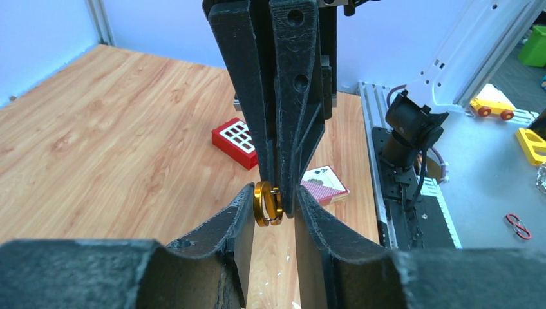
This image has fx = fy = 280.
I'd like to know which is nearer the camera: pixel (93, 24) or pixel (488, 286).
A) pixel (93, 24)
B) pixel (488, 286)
B
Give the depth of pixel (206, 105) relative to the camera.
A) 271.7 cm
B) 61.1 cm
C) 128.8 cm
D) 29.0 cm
B
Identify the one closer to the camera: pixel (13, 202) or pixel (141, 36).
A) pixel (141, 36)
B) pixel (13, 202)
B
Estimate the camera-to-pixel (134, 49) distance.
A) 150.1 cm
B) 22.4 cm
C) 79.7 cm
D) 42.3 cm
C
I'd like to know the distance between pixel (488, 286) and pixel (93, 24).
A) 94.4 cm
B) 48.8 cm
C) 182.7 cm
A
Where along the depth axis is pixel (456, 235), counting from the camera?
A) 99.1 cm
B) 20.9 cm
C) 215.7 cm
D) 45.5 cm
D
